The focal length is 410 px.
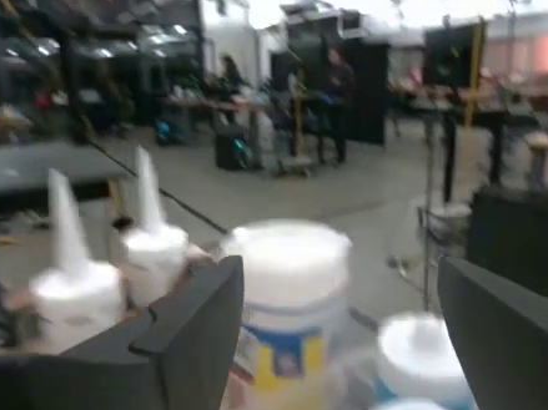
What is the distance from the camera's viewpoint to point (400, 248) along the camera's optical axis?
9.280 ft

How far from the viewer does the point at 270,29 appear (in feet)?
17.550

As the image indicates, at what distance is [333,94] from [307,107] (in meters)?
0.366

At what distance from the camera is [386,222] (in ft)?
10.923

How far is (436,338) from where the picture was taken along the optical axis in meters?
0.189

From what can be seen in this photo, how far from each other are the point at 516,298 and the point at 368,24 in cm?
539.8

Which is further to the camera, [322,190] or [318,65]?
[318,65]

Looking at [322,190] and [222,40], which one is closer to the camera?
[322,190]

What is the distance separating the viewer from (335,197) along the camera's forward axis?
4.043 m

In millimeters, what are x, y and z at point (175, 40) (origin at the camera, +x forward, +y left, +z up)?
(5706, 1353, 2288)

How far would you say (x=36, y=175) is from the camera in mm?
908

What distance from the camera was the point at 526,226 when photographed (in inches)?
75.90

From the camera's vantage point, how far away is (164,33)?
5672 mm

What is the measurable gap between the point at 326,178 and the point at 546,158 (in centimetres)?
268.3

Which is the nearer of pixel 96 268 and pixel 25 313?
pixel 96 268

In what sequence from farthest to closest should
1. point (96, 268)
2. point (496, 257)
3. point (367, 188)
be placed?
point (367, 188) > point (496, 257) > point (96, 268)

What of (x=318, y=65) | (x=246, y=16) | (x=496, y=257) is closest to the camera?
(x=496, y=257)

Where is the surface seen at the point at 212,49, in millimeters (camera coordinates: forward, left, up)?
(5729, 843, 2187)

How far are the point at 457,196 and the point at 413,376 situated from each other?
380.5 centimetres

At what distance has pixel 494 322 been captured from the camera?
77 millimetres

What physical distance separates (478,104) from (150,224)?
2777 mm

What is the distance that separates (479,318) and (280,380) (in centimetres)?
26.1

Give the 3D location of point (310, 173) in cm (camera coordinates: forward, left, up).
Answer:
(498.1, -45.8, 38.5)
